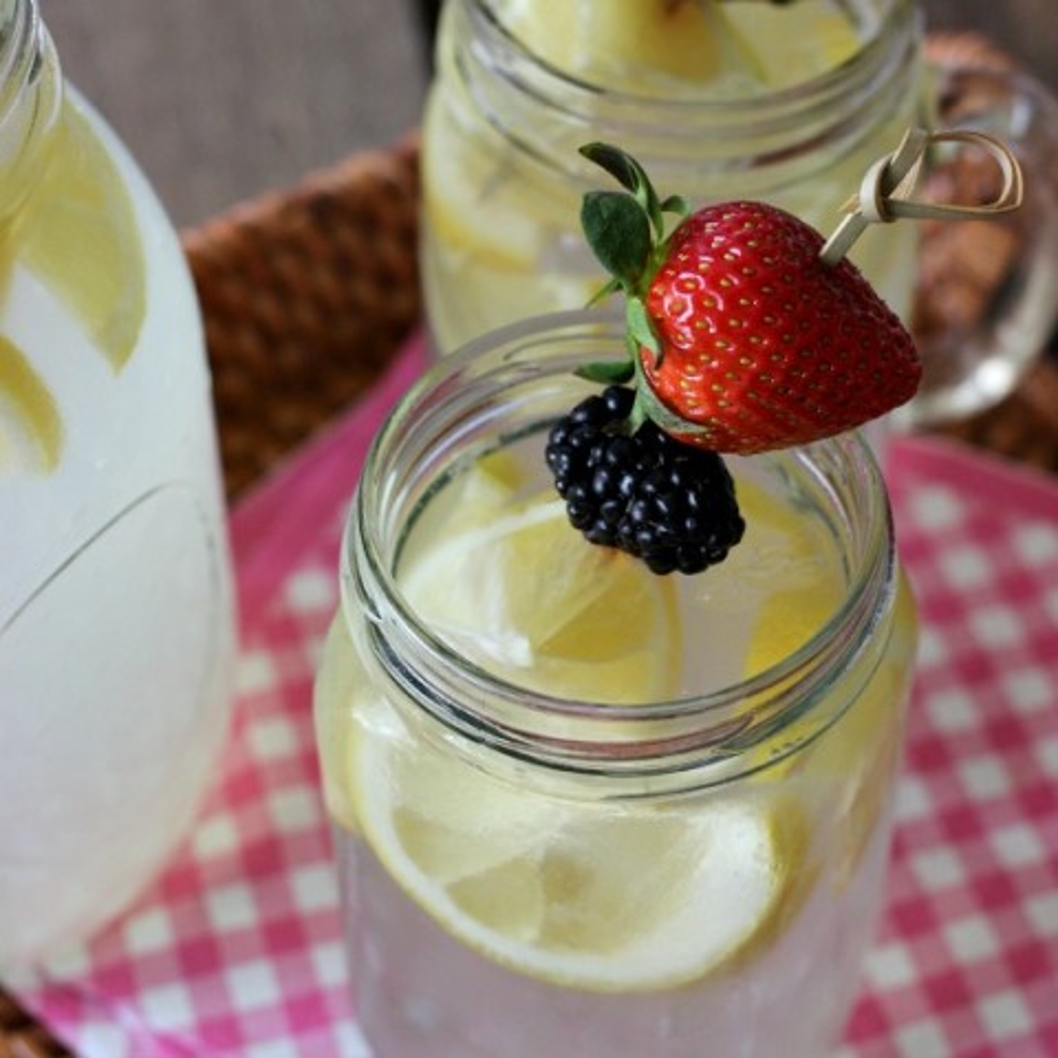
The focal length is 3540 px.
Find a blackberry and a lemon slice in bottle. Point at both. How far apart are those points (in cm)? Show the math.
Blackberry: pixel (642, 488), depth ≈ 44.5 cm
Lemon slice in bottle: pixel (87, 239), depth ≈ 48.2 cm
Gap in the image plane ≈ 8.2 cm
Depth gap = 48.2 − 44.5 = 3.7 cm
Distance = √(gap in the image plane² + depth gap²) = √(8.2² + 3.7²) = 9.0 cm
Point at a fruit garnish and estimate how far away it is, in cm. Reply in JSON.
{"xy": [739, 342], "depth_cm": 43.3}
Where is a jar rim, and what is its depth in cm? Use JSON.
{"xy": [536, 708], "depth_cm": 44.3}
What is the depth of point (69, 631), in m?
0.502
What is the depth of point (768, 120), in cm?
52.1
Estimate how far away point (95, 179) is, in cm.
49.1
